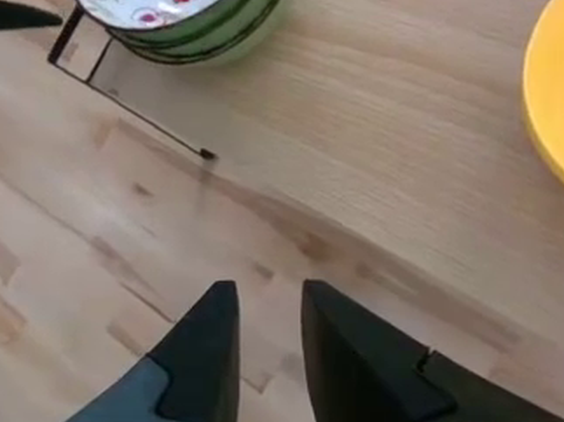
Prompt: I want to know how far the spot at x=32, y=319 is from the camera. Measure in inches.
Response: 21.3

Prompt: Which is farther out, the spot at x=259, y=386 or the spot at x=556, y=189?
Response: spot at x=259, y=386

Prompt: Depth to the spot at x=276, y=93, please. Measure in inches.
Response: 13.3

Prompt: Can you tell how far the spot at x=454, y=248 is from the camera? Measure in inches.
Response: 11.4

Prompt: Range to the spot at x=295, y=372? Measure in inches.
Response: 17.8

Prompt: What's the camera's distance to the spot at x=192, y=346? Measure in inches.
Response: 3.0

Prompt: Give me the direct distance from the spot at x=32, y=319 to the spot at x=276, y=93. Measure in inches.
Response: 14.4

